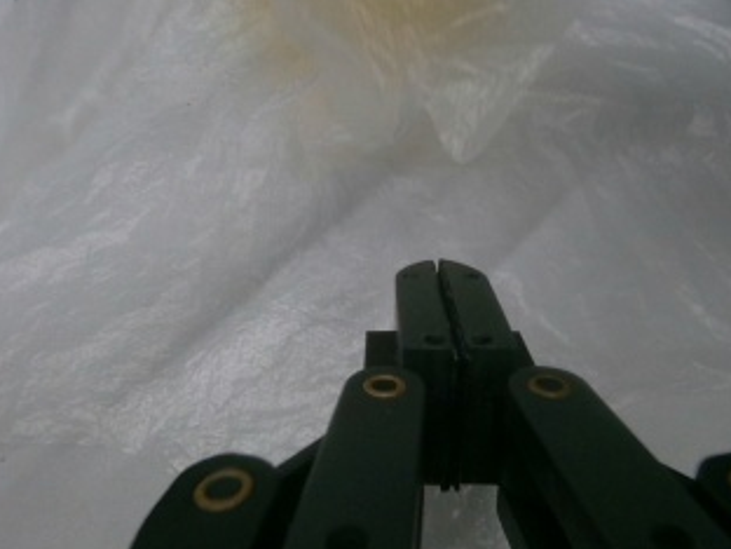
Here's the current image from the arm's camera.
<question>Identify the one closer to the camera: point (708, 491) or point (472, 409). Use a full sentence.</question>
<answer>Between point (472, 409) and point (708, 491), the nearer to the camera turns out to be point (708, 491).</answer>
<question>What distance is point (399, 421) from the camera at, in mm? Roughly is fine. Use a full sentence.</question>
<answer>The distance between the lens and point (399, 421) is 66 millimeters.</answer>
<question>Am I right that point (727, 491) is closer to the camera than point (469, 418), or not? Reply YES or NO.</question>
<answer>YES.</answer>
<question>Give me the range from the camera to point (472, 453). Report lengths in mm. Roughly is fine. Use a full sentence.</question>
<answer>Along the camera's viewing axis, point (472, 453) is 79 millimeters out.</answer>
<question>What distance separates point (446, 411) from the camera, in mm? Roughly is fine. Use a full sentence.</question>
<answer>From the viewpoint of this photo, point (446, 411) is 80 millimeters away.</answer>
